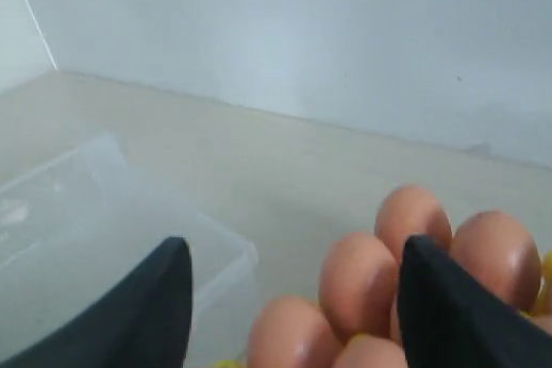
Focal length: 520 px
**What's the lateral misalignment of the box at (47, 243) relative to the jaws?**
left 8.3 inches

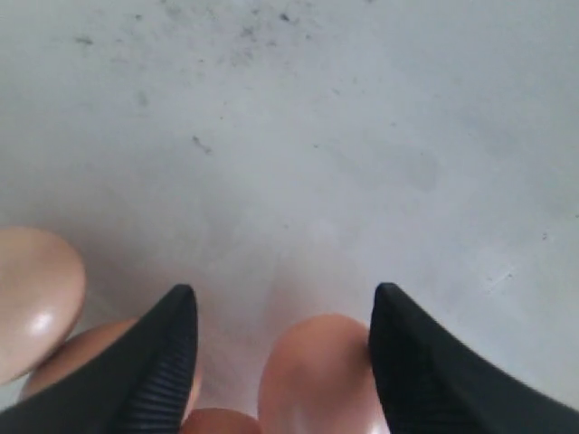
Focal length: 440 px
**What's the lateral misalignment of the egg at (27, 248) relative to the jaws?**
left 2.8 inches

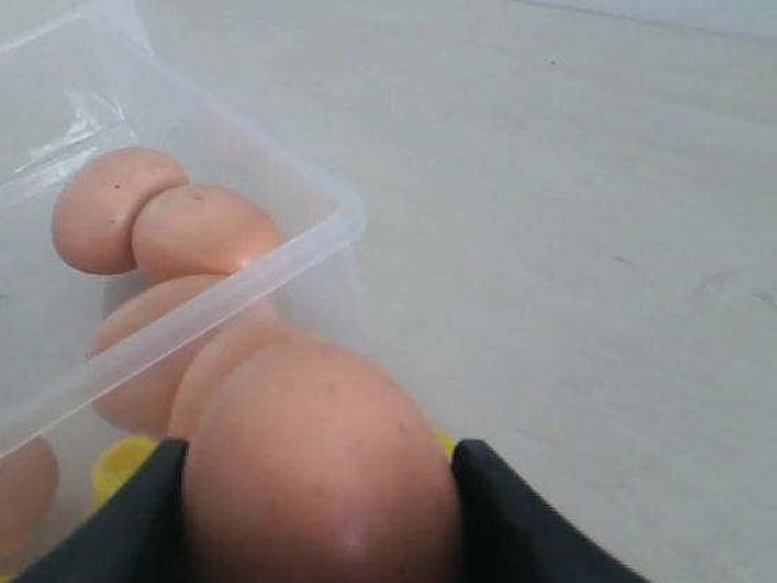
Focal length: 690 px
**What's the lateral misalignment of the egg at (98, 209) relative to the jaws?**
left 3.2 inches

